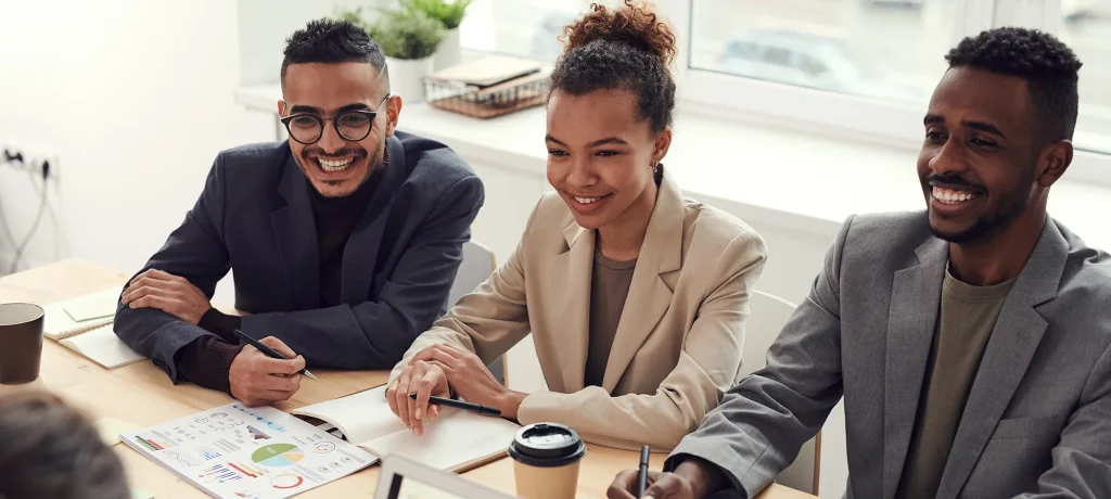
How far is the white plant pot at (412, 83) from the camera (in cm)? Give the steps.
Edge pixels: (409, 59), (409, 104)
Actual size: about 13.4 cm
Size in pixels = 104 - 59 = 45 px
Focal length: about 1220 px
Depth = focal length * actual size / size in pixels = 1220 * 13.4 / 45 = 363.3 cm
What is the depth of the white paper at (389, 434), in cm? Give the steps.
Edge pixels: (312, 404), (502, 456)
Actual size: about 28.6 cm
Size in pixels = sqrt((502 - 312)^2 + (456 - 404)^2) = 197 px
Depth = focal length * actual size / size in pixels = 1220 * 28.6 / 197 = 177.1 cm
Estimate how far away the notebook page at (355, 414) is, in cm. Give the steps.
Edge pixels: (292, 413), (386, 387)
Actual size: about 14.6 cm
Size in pixels = sqrt((386 - 292)^2 + (413 - 387)^2) = 98 px
Depth = focal length * actual size / size in pixels = 1220 * 14.6 / 98 = 181.8 cm
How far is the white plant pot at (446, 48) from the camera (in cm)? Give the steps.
Edge pixels: (446, 30), (446, 68)
Actual size: about 11.6 cm
Size in pixels = 68 - 30 = 38 px
Depth = focal length * actual size / size in pixels = 1220 * 11.6 / 38 = 372.4 cm
